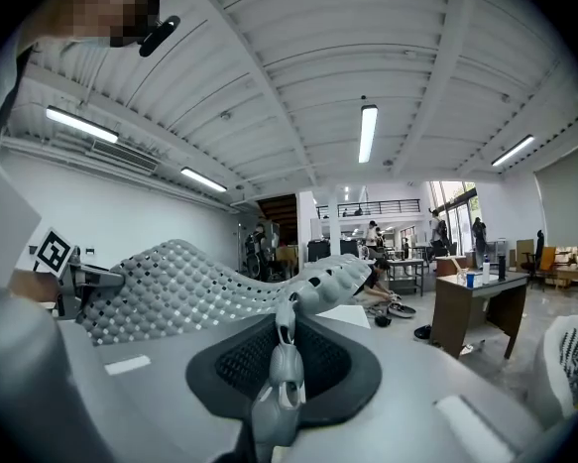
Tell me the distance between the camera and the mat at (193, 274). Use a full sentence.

The range from the camera to the mat at (193, 274) is 1.1 ft.

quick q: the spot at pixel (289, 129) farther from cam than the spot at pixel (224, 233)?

nope

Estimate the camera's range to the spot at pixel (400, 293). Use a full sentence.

Along the camera's viewing axis, the spot at pixel (400, 293) is 8.7 ft out.

